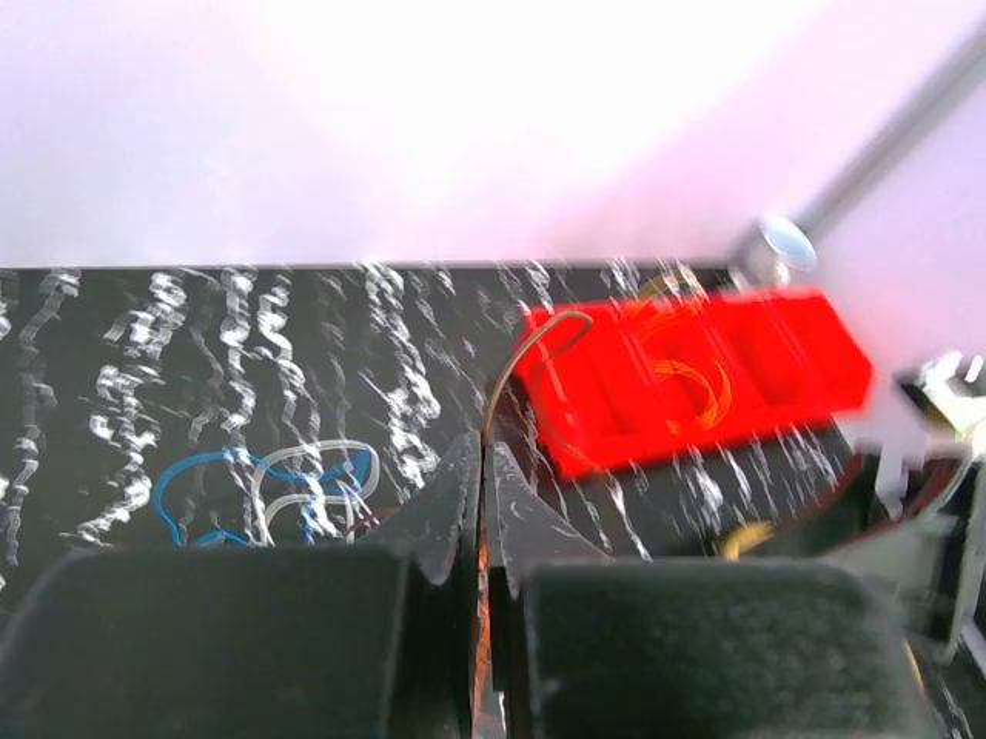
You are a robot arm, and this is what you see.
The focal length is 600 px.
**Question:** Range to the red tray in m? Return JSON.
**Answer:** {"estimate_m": 0.703}

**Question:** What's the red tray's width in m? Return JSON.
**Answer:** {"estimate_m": 0.183}

